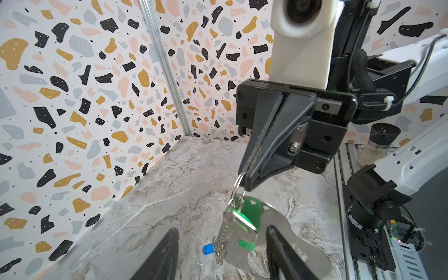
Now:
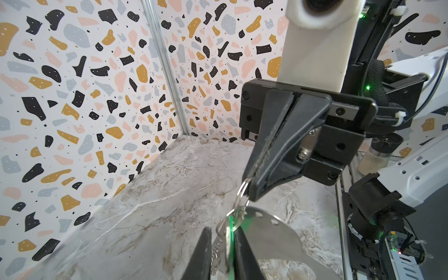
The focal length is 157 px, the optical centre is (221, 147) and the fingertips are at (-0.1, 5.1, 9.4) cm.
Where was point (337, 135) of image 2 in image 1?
[324, 128]
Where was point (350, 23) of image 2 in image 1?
[327, 31]
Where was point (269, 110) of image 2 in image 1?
[261, 110]
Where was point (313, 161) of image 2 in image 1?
[303, 153]
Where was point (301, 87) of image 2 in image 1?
[290, 86]
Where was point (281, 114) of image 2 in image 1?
[271, 113]
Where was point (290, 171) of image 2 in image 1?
[282, 163]
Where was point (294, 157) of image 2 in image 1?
[286, 151]
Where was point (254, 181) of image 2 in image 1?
[248, 174]
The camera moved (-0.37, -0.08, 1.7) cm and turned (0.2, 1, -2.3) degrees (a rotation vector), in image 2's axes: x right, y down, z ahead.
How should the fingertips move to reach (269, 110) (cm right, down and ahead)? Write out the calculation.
In image 1: (261, 110)
Lens distortion: small
Without the rotation = (261, 110) rotated by (-0.2, -1, 2.3) degrees = (259, 112)
Disparity in x = 259 - 269 = -10 px
Pixels from centre = 259 - 221 = 38 px
Depth = (focal length * move right - pixels from centre * move ahead) / disparity = (157 * (-0.37) - 38 * 1.7) / (-10) = (-58.09 - 64.6) / (-10) = -122.69 / (-10) = 12.3 cm
Right of the camera ≈ 3.8 cm
Down from the camera ≈ -2.7 cm
From the fingertips = (right, down, depth) - fingertips = (3.8, -2.7, 12.3) - (-0.1, 5.1, 9.4) = (3.9, -7.8, 2.9) cm
Would closing now pinch that exact spot? no
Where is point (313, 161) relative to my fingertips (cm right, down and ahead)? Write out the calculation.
In image 1: (303, 153)
Lens distortion: small
Without the rotation = (303, 153) rotated by (-0.2, -1, 2.3) degrees = (299, 157)
Disparity in x = 299 - 313 = -14 px
Pixels from centre = 299 - 221 = 78 px
Depth = (focal length * move right - pixels from centre * move ahead) / disparity = (157 * (-0.37) - 78 * 1.7) / (-14) = (-58.09 - 132.6) / (-14) = -190.69 / (-14) = 13.6 cm
Right of the camera ≈ 8.1 cm
Down from the camera ≈ 1.1 cm
From the fingertips = (right, down, depth) - fingertips = (8.1, 1.1, 13.6) - (-0.1, 5.1, 9.4) = (8.2, -4.0, 4.2) cm
Would closing now pinch that exact spot? no
